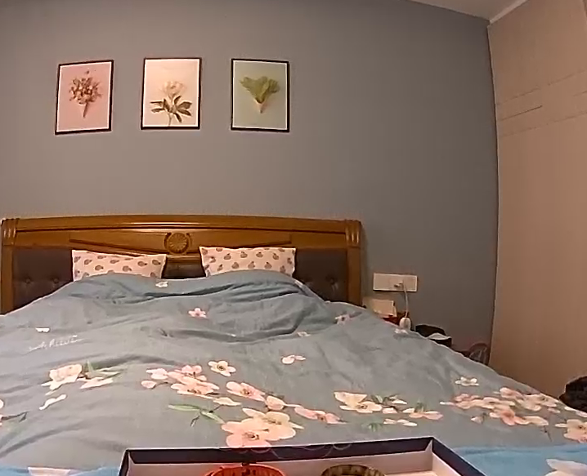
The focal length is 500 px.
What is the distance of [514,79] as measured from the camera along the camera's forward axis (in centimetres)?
259.8

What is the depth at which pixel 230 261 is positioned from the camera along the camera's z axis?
2.262m

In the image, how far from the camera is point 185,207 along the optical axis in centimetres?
246.8

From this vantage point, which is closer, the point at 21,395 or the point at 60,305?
the point at 21,395

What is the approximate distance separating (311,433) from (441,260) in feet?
7.163

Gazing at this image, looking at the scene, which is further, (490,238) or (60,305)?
(490,238)

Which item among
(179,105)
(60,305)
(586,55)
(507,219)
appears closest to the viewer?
(60,305)

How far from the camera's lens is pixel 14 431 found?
0.617 m

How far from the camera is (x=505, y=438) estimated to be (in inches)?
29.58

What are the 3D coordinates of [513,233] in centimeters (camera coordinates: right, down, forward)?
(122.1, -7.3, 262.9)

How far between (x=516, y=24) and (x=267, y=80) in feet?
4.842

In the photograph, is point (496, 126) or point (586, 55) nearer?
point (586, 55)

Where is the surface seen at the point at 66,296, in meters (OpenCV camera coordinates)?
(-0.922, 0.217, 1.904)

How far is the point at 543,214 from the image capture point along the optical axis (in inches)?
93.25

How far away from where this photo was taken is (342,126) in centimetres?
262.8

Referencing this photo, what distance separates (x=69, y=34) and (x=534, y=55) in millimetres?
2453

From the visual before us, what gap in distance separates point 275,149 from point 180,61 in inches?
26.65

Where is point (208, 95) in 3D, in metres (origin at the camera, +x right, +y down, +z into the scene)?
(-0.412, -0.748, 2.505)

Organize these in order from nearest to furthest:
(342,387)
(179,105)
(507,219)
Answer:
(342,387)
(179,105)
(507,219)

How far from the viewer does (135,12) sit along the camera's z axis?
2452 mm

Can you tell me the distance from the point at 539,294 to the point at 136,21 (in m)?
2.497

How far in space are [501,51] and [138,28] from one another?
6.684ft

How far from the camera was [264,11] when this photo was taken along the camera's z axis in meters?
2.577
